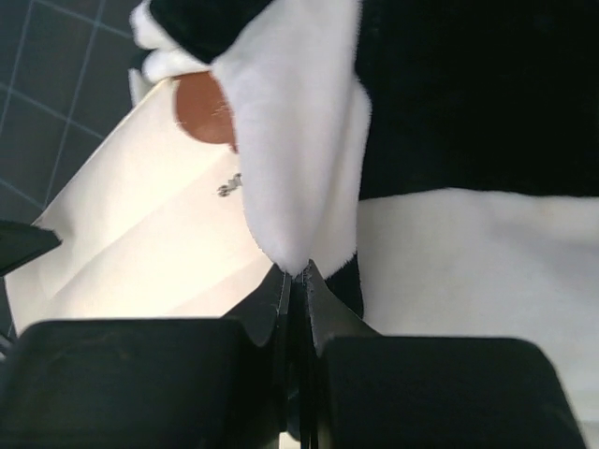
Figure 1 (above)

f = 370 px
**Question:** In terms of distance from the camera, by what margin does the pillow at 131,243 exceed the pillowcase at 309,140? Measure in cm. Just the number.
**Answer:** 11

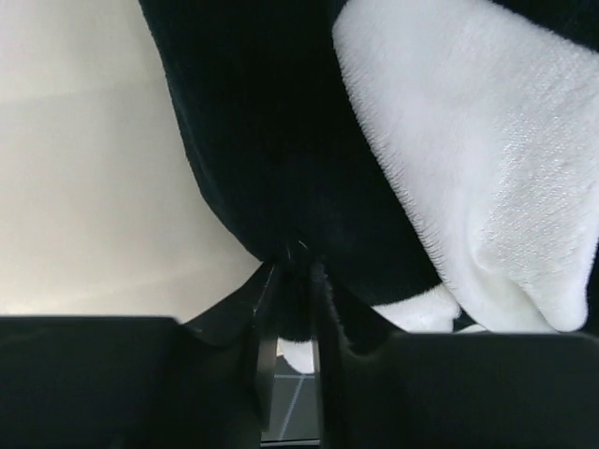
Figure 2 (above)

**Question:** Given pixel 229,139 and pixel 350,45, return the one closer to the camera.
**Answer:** pixel 350,45

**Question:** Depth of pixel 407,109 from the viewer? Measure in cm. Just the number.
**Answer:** 11

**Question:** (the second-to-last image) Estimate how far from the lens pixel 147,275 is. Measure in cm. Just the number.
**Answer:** 26

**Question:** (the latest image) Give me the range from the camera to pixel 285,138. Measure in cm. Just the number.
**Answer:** 12

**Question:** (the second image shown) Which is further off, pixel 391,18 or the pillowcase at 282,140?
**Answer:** pillowcase at 282,140

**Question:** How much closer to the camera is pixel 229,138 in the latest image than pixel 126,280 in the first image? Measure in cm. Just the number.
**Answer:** 15

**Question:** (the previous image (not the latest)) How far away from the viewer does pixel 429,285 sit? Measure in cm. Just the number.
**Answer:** 23

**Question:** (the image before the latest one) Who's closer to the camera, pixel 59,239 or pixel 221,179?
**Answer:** pixel 221,179

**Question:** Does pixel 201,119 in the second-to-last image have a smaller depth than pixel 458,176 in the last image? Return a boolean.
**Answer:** false

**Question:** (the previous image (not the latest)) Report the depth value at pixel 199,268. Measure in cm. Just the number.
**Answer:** 24

